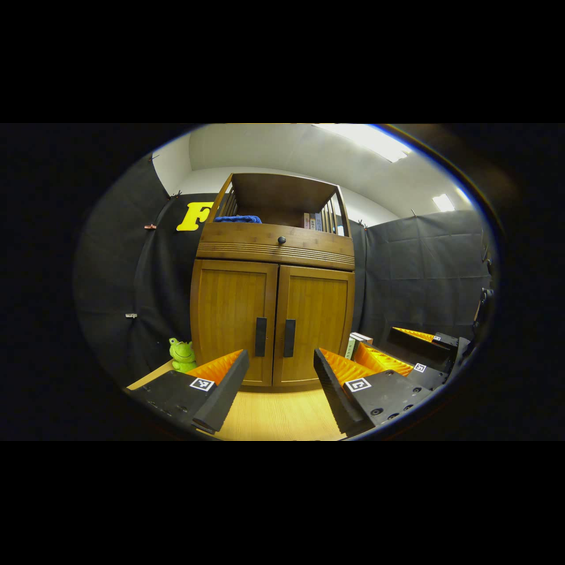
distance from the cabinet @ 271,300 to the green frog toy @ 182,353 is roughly 0.495 m
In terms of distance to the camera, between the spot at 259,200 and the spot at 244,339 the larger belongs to the spot at 259,200.
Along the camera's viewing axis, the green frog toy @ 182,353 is 0.437 m out.
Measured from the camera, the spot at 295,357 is 0.447 m away.
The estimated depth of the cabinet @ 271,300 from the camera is 0.438 m.
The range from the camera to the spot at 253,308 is 0.429 m.
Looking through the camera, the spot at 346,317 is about 0.474 m away.
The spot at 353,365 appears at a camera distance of 0.085 m.
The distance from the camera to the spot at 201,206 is 0.831 m.
